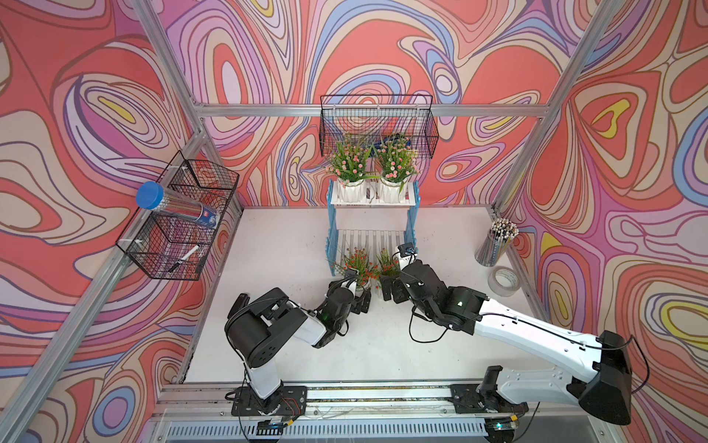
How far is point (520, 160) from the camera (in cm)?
106.9
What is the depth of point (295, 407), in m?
0.730
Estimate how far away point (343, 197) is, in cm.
84.7
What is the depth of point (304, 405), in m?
0.735
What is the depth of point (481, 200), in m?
1.260
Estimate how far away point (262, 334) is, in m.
0.478
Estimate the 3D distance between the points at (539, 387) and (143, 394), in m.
0.942
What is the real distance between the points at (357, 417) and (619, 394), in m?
0.569
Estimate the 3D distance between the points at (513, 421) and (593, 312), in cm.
37.6
